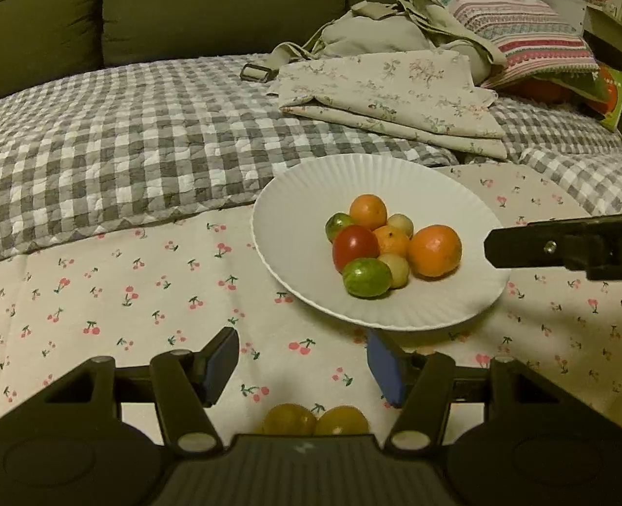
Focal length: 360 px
The distance between the lens and point x=565, y=423 is 2.2 in.
The extra depth of point x=477, y=94 over point x=573, y=440 is 16.6 in.
Along the camera's viewing axis, point x=558, y=235 is 4.8 in out.
Out of point x=380, y=151 and point x=204, y=10, the one further from the camera is point x=204, y=10.
